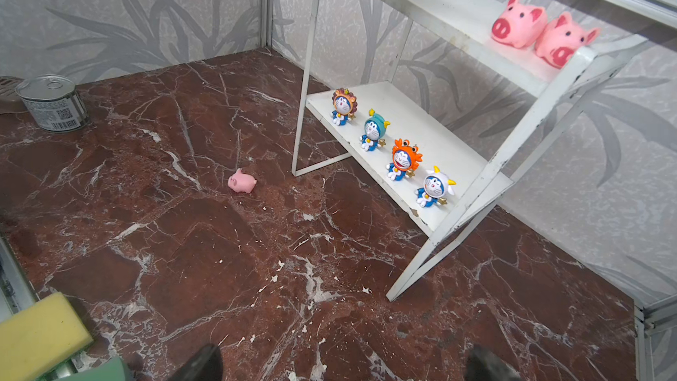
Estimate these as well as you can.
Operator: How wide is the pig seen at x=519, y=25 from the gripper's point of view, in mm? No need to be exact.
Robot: roughly 34 millimetres
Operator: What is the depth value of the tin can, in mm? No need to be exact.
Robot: The camera is 466 millimetres from the tin can.
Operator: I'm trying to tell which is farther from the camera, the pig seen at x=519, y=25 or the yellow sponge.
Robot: It would be the yellow sponge.
